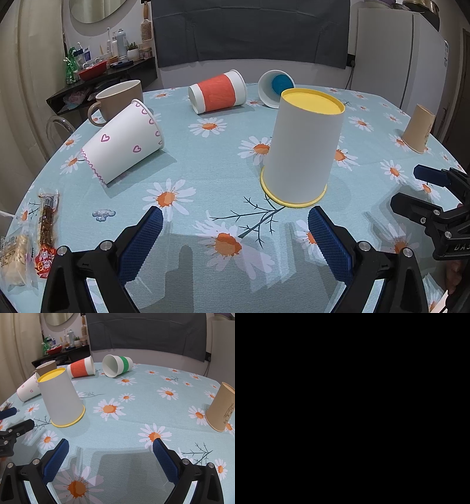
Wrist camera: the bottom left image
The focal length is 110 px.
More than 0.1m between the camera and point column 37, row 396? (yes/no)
Yes
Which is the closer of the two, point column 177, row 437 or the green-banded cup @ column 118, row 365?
Point column 177, row 437
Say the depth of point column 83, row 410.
0.203m
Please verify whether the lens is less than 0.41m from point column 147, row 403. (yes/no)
Yes
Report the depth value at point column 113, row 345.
0.888m
